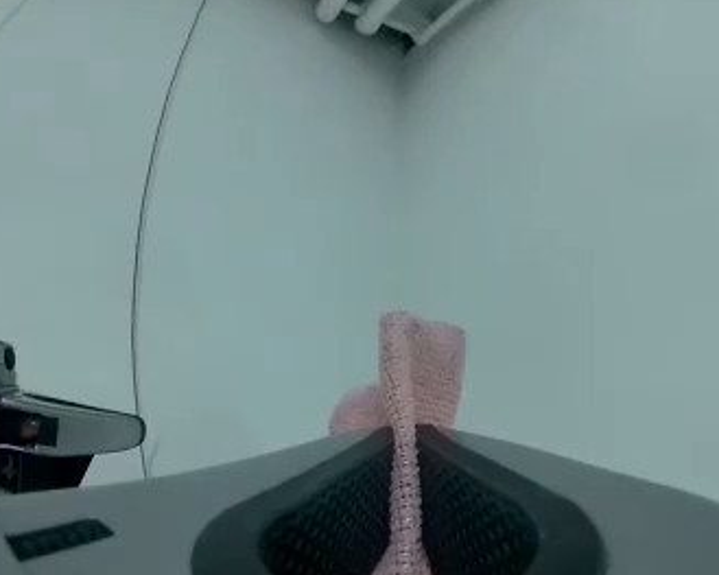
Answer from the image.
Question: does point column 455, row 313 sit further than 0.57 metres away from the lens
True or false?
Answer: true

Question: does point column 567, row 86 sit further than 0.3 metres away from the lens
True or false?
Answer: true

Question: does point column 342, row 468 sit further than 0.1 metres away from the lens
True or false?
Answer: false

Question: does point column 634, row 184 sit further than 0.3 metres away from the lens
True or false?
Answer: true

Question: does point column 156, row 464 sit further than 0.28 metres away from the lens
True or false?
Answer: true

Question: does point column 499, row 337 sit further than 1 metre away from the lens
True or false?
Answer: false

